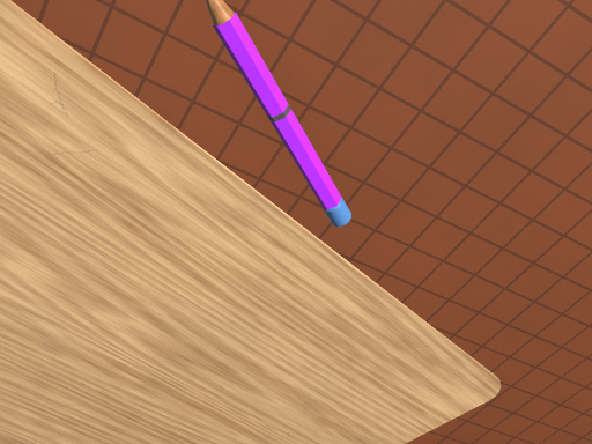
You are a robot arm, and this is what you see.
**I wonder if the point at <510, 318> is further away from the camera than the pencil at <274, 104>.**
yes

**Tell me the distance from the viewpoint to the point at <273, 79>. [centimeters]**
19.4 cm

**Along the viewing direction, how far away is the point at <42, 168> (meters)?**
0.215 m

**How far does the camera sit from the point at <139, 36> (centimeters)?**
18.8 cm

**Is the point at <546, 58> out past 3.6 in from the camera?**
yes

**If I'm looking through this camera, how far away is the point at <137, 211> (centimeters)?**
22.8 cm

